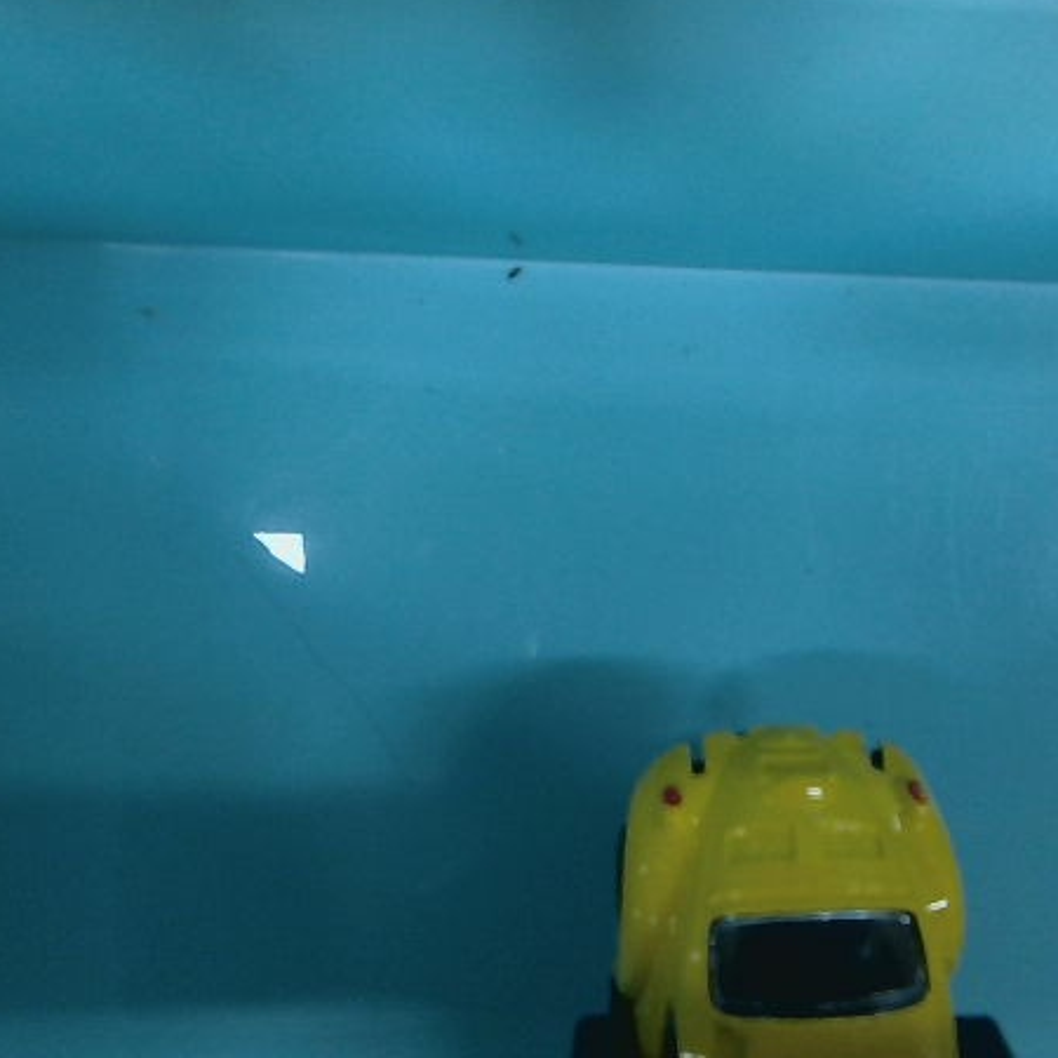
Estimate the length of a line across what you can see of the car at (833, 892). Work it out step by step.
Physical size ≈ 4.2 cm
Edges: (619, 892), (962, 892)
Size in pixels = 962 − 619 = 343 px
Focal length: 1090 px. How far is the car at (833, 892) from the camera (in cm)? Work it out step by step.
Depth = focal length × physical size / size in pixels = 1090 × 4.2 / 343 = 13.3 cm
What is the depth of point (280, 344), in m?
0.18
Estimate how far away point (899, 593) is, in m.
0.19
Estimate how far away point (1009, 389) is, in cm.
18.7
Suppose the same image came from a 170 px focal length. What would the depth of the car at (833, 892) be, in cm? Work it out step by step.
Depth = focal length × physical size / size in pixels = 170 × 4.2 / 343 = 2.1 cm
